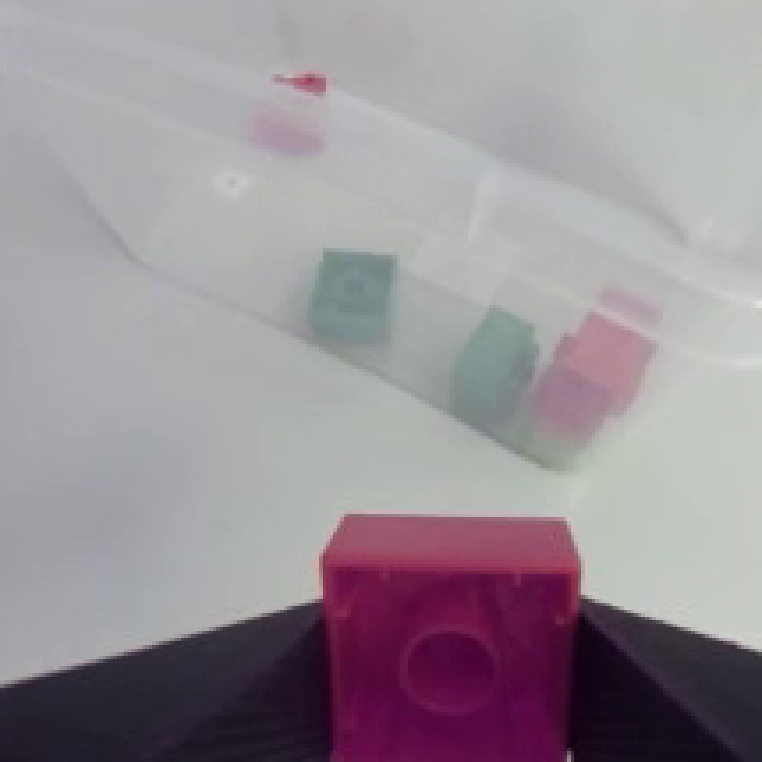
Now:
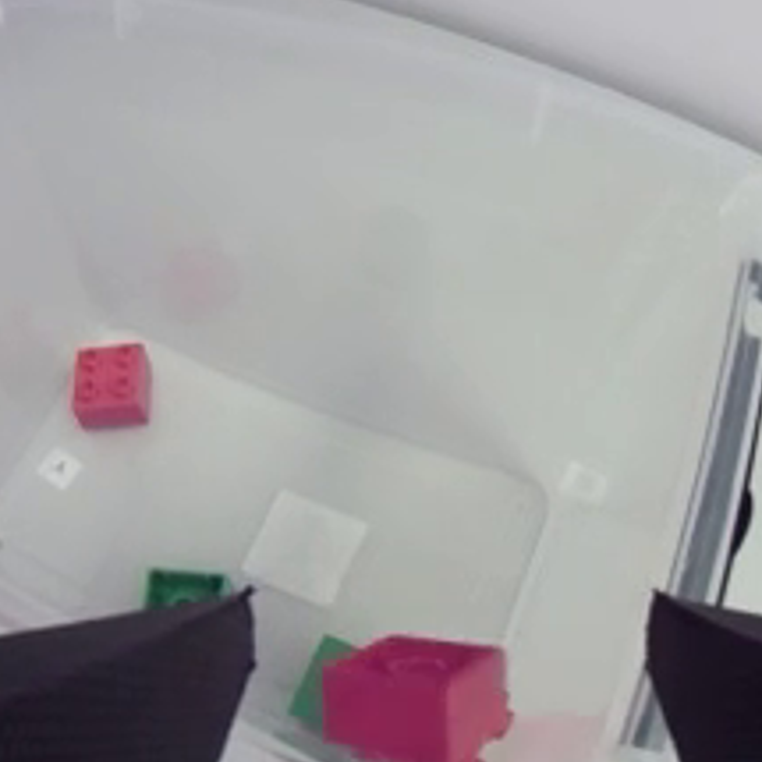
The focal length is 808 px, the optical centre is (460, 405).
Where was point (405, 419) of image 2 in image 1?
[564, 158]
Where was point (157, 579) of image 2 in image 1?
[330, 259]
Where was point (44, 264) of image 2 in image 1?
out of view
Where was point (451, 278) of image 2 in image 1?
[628, 10]
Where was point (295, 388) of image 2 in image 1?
[464, 126]
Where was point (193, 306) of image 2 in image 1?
[379, 44]
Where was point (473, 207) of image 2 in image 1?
out of view
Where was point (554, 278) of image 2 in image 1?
[717, 11]
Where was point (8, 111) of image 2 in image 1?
out of view
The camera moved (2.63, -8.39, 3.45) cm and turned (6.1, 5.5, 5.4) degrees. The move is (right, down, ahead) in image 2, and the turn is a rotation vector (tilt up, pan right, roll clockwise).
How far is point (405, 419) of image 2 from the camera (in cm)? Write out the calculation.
Same point in image 1: (564, 158)
Lens distortion: too large to triangulate
Depth by eye ≈ 33.6 cm
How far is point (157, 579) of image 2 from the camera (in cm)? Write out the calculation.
Same point in image 1: (330, 259)
Lens distortion: too large to triangulate
Depth by eye ≈ 28.6 cm
